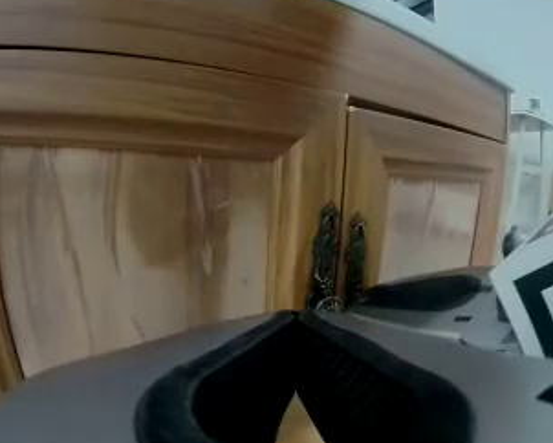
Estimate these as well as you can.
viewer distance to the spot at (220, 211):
170mm
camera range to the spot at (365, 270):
221mm
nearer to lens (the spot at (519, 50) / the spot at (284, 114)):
The spot at (284, 114)
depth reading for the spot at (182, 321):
178mm
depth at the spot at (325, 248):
196mm
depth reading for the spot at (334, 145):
185mm
